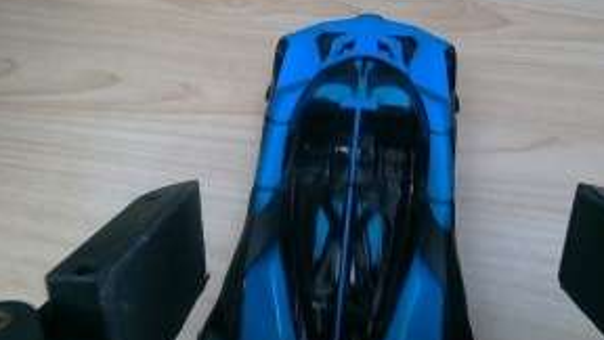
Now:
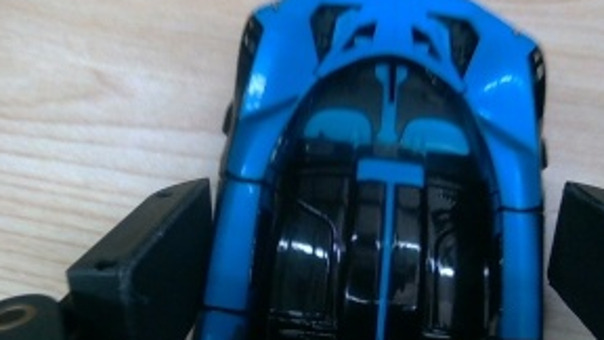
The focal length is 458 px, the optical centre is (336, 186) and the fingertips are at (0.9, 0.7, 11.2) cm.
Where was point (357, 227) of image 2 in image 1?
[340, 134]
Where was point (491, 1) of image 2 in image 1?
[437, 31]
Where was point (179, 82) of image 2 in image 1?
[235, 87]
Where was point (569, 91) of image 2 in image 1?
[489, 82]
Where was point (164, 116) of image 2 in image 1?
[226, 106]
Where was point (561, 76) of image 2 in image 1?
[484, 73]
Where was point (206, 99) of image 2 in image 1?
[252, 96]
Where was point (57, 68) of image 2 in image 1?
[159, 82]
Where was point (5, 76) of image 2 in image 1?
[127, 88]
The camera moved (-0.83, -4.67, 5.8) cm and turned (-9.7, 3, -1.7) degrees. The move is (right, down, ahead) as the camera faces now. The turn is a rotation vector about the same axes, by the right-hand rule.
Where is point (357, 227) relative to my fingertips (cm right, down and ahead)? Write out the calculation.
Match in image 1: (340, 134)
Lens distortion: small
Without the rotation = (340, 134) rotated by (9.7, -3, 1.7) degrees = (318, 53)
Parallax in y = 53 − 227 = -174 px
Pixels from centre = 53 − 186 = -133 px
Depth = (focal length × move down − pixels from centre × move ahead) ÷ parallax = (458 × (-4.67) − (-133) × 5.8) ÷ (-174) = (-2138.86 − (-771.4)) ÷ (-174) = -1367.46 ÷ (-174) = 7.9 cm
Right of the camera = (x − centre x) × depth ÷ focal length = (357 − 336) × 7.9 ÷ 458 = 0.4 cm
Down from the camera = (y − centre y) × depth ÷ focal length = (227 − 186) × 7.9 ÷ 458 = 0.7 cm
Offset = (right, down, depth) − fingertips = (0.4, 0.7, 7.9) − (0.9, 0.7, 11.2) = (-0.5, 0.0, -3.3) cm
Between the fingers? maybe
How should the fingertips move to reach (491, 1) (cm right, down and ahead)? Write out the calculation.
Match in image 1: (437, 31)
Lens distortion: small
Without the rotation = (437, 31) rotated by (9.7, -3, 1.7) degrees = (425, -56)
Parallax in x = 425 − 491 = -66 px
Pixels from centre = 425 − 336 = 89 px
Depth = (focal length × move right − pixels from centre × move ahead) ÷ parallax = (458 × (-0.83) − 89 × 5.8) ÷ (-66) = (-380.14 − 516.2) ÷ (-66) = -896.34 ÷ (-66) = 13.6 cm
Right of the camera = (x − centre x) × depth ÷ focal length = (491 − 336) × 13.6 ÷ 458 = 4.6 cm
Down from the camera = (y − centre y) × depth ÷ focal length = (1 − 186) × 13.6 ÷ 458 = -5.5 cm
Offset = (right, down, depth) − fingertips = (4.6, -5.5, 13.6) − (0.9, 0.7, 11.2) = (3.7, -6.2, 2.4) cm
Between the fingers? no
